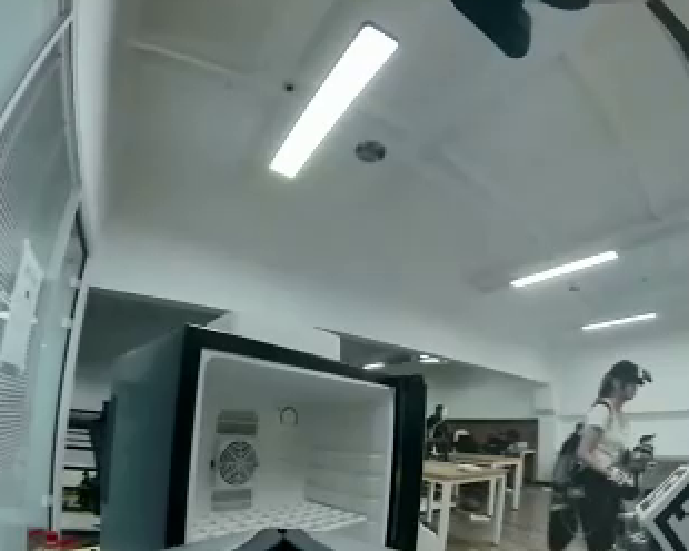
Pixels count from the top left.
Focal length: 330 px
camera to the surface at [334, 63] distance pls -> Maybe 174cm.
Depth check: which is nearer the camera, the surface at [556, 427] or the surface at [98, 427]? -> Closer: the surface at [98, 427]
How much distance separates the camera from the surface at [63, 414]? -> About 179cm.
